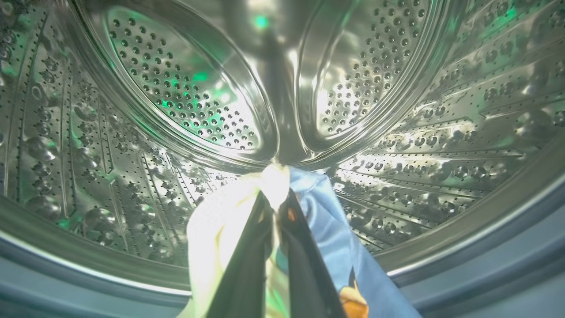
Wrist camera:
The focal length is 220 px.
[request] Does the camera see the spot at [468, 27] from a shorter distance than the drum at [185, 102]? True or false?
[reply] True.
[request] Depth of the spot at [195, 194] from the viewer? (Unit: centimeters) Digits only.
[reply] 33.1
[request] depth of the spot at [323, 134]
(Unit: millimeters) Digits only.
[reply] 397
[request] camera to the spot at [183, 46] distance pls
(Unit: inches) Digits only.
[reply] 12.2
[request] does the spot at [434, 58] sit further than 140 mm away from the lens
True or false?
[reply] True.
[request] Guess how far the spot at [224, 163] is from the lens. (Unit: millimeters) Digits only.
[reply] 408
